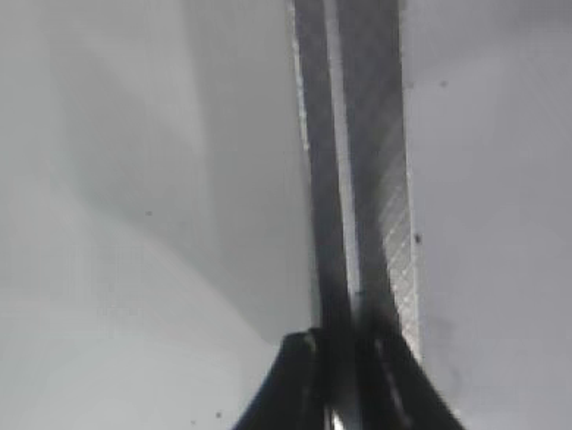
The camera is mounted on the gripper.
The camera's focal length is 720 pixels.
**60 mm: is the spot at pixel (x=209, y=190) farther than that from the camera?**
Yes

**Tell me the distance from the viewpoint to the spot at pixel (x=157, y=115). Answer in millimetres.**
112 mm

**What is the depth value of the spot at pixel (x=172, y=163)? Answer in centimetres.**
11.5 cm

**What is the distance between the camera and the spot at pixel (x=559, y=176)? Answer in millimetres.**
117 mm

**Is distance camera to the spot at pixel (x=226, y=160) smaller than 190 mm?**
Yes

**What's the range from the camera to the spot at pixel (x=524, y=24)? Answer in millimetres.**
108 mm

